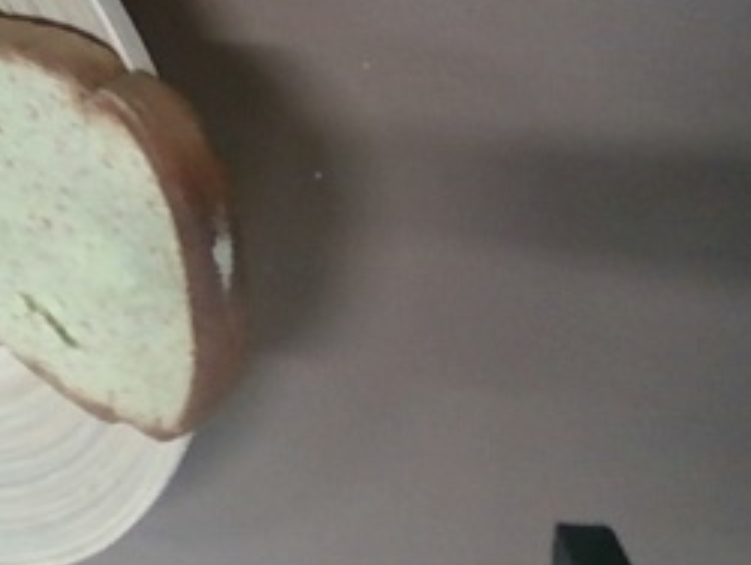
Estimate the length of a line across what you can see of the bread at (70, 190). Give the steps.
True size ≈ 11.3 cm
Endpoints: (30, 23), (127, 423)
Size in pixels = √((127 − 30)² + (423 − 23)²) = 412 px
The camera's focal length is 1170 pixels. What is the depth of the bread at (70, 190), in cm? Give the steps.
Depth = focal length × true size / size in pixels = 1170 × 11.3 / 412 = 32.1 cm
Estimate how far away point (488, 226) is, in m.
0.319
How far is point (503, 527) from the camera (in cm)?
35.2
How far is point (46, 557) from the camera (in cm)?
39.5
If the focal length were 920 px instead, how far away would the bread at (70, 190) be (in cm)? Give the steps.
Depth = focal length × true size / size in pixels = 920 × 11.3 / 412 = 25.2 cm
